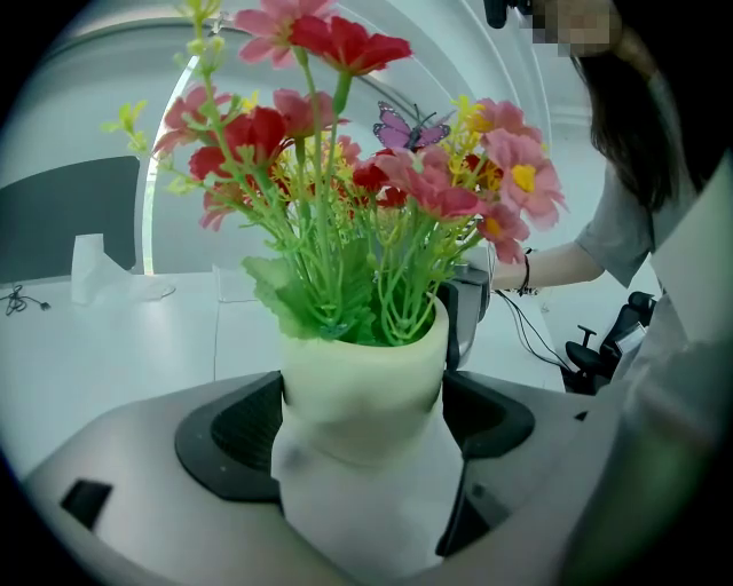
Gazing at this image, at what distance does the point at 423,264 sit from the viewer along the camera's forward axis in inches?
3.02

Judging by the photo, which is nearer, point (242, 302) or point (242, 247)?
point (242, 302)

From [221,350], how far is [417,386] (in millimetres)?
180

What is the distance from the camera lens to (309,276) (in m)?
0.07

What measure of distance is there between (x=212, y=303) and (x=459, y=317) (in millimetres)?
313

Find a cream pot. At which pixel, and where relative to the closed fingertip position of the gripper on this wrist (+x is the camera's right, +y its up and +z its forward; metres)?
[364, 372], offset (-0.009, 0.022, -0.048)

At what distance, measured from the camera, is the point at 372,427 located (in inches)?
2.62

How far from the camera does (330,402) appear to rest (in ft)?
0.22

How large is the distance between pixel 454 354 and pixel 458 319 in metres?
0.03

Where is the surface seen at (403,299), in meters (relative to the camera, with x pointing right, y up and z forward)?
(0.017, -0.004, 0.079)

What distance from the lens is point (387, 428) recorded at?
0.222ft

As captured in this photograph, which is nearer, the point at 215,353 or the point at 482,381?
the point at 482,381

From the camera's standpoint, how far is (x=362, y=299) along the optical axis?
0.245ft

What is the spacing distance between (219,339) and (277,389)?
0.14 metres

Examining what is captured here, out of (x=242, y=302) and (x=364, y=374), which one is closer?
(x=364, y=374)

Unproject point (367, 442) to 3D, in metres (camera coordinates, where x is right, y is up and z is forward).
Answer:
(0.000, -0.074, 0.069)

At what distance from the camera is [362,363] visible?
6.1cm

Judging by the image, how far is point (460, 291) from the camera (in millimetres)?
137
